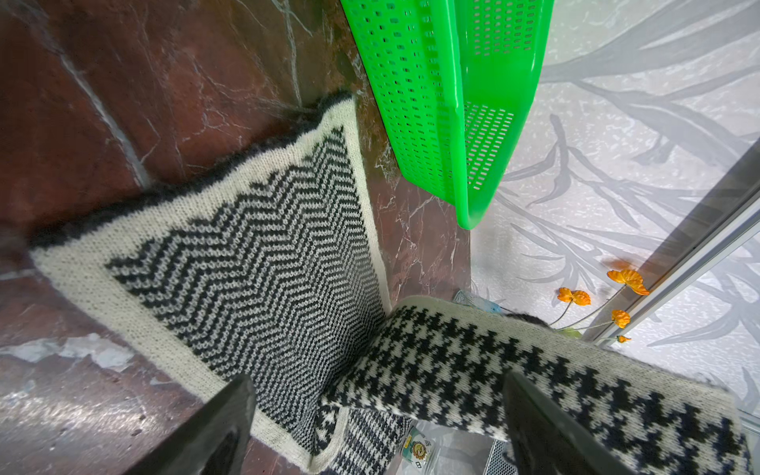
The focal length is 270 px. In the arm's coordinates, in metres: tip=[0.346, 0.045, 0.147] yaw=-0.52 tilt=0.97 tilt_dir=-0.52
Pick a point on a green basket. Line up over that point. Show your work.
Green basket: pixel (455, 90)
Going straight down, the gripper lands at: (200, 267)
Offset right in the picture ≈ 0.121 m
Offset up in the picture ≈ 0.089 m
Picture right, in the arm's axes = (cos(yaw), sin(yaw)) = (cos(-0.52), sin(-0.52)) = (0.868, -0.497)
Picture up, in the arm's axes = (-sin(yaw), cos(yaw)) = (0.497, 0.868)
Move = offset right × picture right + offset up × picture up = 0.121 × (0.868, -0.497) + 0.089 × (0.497, 0.868) = (0.149, 0.017) m
New position = tip + move = (0.346, 0.045) + (0.149, 0.017) = (0.495, 0.062) m
Length of the move = √(0.149² + 0.017²) = 0.150 m
Lined up before moving (within 0.02 m)? 0.150 ≥ 0.02, so no
